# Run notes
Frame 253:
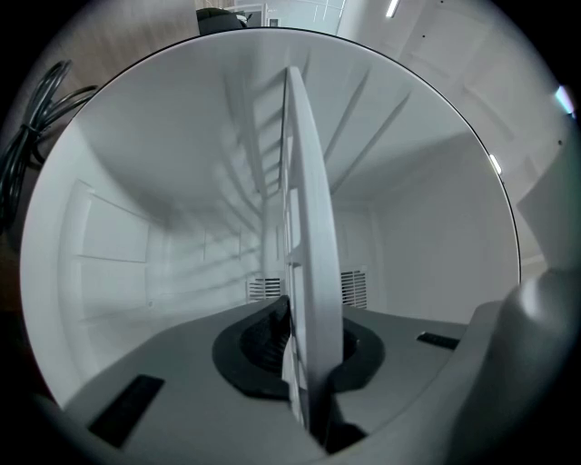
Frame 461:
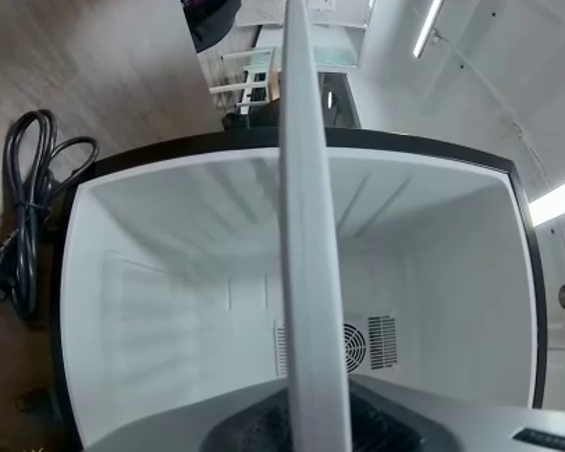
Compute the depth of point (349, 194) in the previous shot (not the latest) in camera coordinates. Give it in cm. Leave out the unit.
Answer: 21.0
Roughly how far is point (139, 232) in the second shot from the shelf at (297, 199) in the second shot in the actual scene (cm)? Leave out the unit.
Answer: 20.7
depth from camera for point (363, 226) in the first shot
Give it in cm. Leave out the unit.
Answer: 23.2
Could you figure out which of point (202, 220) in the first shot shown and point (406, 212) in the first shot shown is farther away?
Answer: point (202, 220) in the first shot shown
